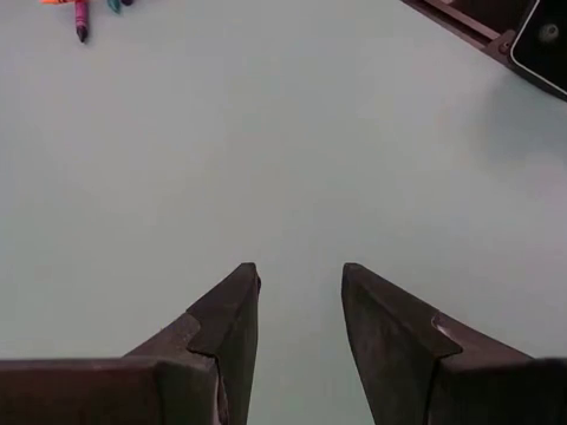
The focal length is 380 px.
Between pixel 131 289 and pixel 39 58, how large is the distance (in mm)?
225

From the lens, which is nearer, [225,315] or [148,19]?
[225,315]

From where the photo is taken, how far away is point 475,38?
235 millimetres

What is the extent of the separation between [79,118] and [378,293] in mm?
252

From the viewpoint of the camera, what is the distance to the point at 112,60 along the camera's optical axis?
281 millimetres

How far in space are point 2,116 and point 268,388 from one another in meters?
0.272

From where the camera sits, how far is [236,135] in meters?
0.231

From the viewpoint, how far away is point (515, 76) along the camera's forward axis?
8.55 inches

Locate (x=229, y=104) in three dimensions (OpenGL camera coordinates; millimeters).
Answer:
(-35, 69, -244)

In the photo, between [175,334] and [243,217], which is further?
[243,217]

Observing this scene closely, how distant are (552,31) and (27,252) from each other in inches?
11.73

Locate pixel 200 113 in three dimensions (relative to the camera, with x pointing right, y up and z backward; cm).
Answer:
(-5.4, 6.3, -24.4)

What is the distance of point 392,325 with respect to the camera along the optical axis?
2.90 inches

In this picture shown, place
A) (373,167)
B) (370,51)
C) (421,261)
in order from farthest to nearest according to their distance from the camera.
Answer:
(370,51)
(373,167)
(421,261)

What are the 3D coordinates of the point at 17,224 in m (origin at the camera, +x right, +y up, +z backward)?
(-0.164, -0.008, -0.226)

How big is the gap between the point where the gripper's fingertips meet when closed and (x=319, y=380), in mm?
76

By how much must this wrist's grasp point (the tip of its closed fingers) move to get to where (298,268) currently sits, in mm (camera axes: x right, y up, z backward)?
(2, -8, -78)

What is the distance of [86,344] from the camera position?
0.607ft

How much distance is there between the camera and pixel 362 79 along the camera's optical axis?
0.235 metres

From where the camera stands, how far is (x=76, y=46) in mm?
295

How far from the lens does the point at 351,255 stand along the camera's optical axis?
0.614 ft

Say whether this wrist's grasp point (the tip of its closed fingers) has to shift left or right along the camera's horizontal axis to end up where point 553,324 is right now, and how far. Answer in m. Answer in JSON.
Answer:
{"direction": "right", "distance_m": 0.106}

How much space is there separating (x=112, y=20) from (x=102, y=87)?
0.074 m

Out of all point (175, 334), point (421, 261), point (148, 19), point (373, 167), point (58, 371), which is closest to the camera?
point (58, 371)

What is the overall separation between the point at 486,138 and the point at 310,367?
0.147m

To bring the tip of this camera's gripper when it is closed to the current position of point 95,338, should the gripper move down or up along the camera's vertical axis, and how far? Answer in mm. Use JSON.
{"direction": "down", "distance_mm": 43}

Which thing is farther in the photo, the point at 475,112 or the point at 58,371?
the point at 475,112
